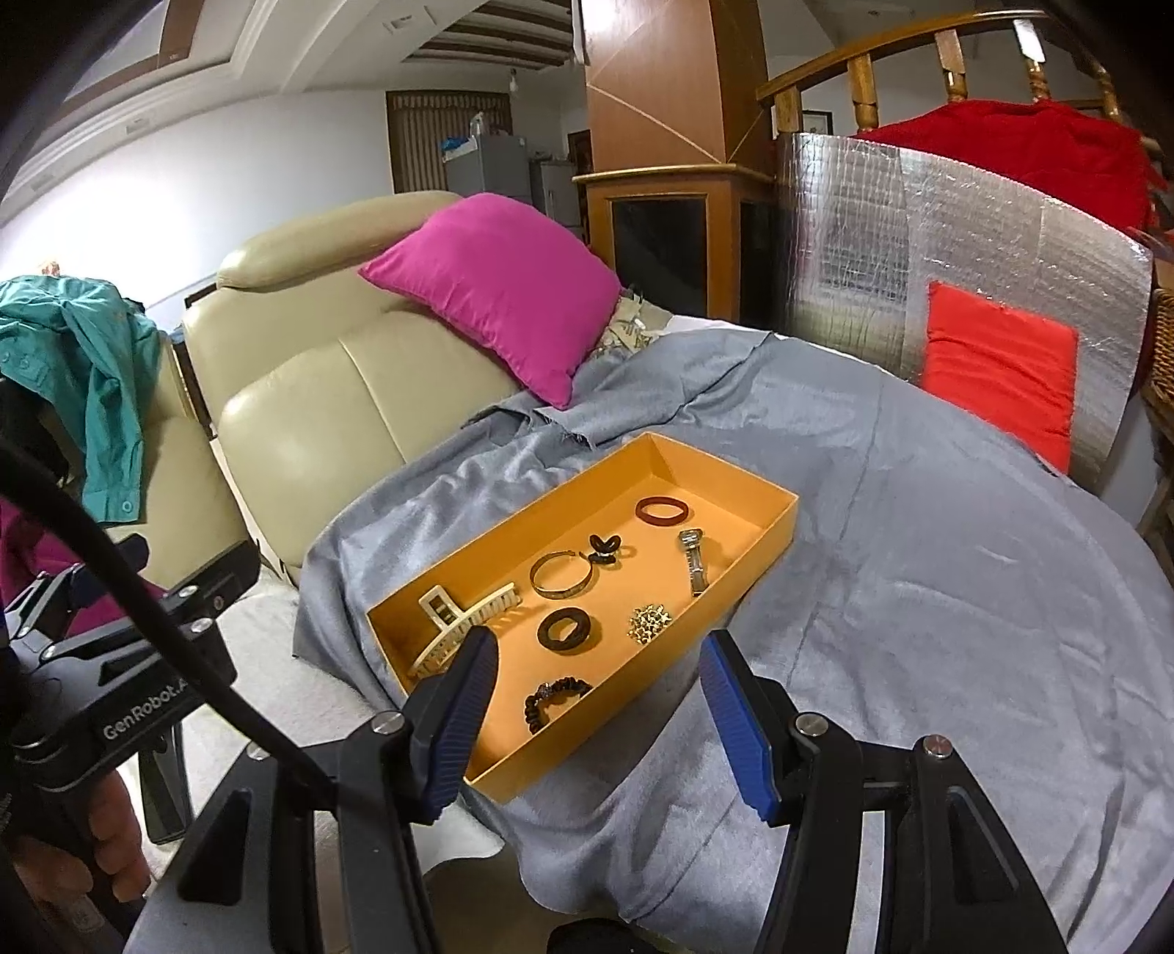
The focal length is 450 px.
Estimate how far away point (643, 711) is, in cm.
32.0
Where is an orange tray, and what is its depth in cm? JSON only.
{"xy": [743, 514], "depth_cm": 46.3}
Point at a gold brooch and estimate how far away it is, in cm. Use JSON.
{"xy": [650, 617], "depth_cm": 37.5}
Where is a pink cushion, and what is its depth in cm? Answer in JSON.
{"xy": [499, 269], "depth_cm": 60.4}
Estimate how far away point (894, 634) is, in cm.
34.1
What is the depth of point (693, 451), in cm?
47.3
